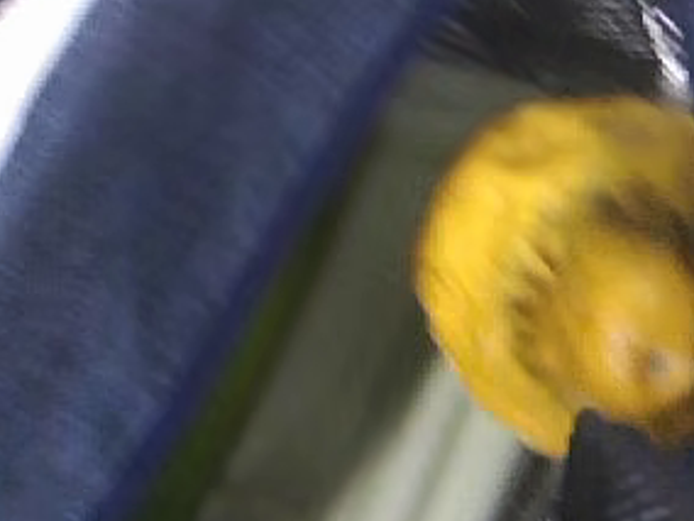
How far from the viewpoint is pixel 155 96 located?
19.2 cm

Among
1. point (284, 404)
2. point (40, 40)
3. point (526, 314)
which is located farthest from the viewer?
point (40, 40)

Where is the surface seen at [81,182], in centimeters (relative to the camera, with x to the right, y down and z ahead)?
(-4.2, -1.3, 18.9)

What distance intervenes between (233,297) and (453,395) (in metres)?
0.097

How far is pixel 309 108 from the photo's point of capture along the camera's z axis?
0.203 meters

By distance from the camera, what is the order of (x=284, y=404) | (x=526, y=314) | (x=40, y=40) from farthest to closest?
(x=40, y=40)
(x=284, y=404)
(x=526, y=314)

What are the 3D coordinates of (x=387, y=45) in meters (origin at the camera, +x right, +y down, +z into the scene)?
(0.007, -0.037, 0.207)

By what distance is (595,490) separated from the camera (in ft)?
0.360

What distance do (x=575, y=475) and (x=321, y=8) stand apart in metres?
0.110

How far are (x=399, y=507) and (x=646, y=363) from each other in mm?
90

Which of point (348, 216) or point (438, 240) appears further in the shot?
point (348, 216)

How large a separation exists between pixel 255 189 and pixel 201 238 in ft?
0.041

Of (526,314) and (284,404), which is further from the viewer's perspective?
(284,404)

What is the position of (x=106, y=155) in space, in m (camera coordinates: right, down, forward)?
(-0.039, -0.017, 0.190)

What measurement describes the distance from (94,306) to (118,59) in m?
0.040

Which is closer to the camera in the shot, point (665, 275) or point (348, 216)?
point (665, 275)

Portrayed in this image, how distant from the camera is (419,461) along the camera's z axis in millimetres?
285

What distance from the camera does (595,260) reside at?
8.75 inches

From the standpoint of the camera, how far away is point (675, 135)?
24.0 centimetres

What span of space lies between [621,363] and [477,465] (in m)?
0.076

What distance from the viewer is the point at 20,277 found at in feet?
0.614

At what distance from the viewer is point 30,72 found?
1.420 ft

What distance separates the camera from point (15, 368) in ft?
0.623
